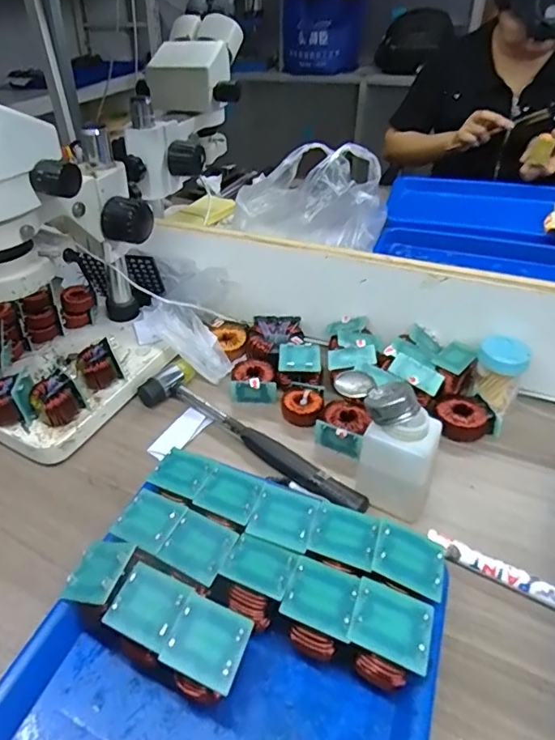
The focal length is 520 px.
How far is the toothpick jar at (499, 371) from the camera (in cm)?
53.4
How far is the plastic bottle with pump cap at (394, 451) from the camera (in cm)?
45.1
